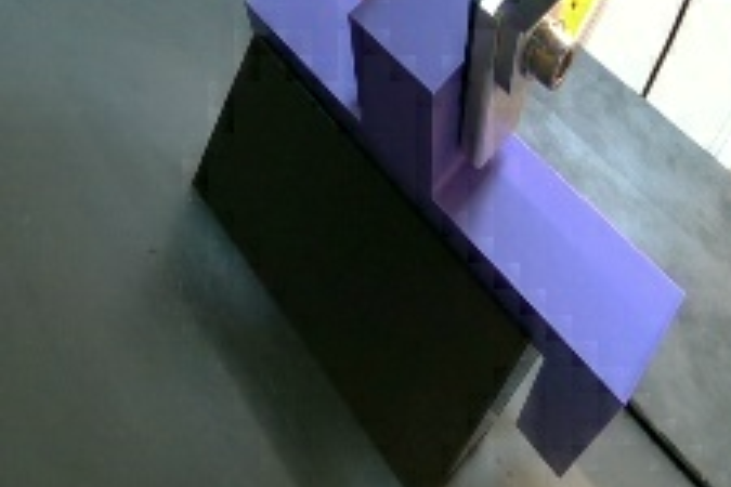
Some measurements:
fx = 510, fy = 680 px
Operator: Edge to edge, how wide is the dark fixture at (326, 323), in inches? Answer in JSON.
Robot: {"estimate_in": 2.0}
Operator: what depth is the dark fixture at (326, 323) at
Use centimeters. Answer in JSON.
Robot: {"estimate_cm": 16.0}
